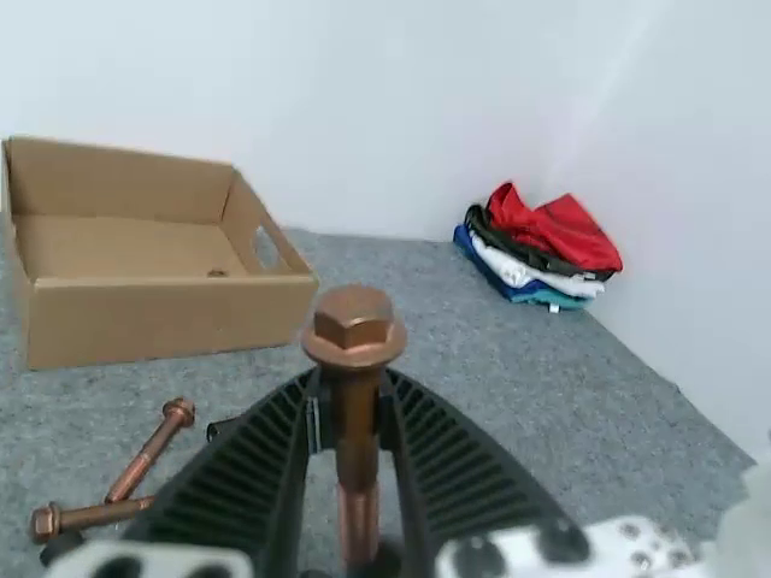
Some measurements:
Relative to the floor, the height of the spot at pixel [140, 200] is 2.6 cm.
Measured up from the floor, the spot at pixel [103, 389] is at 0.0 cm.
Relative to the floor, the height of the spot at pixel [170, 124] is 9.7 cm.
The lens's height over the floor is 28.6 cm.
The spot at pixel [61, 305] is 5.2 cm above the floor.
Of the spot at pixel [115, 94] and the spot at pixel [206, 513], the spot at pixel [115, 94] is lower.
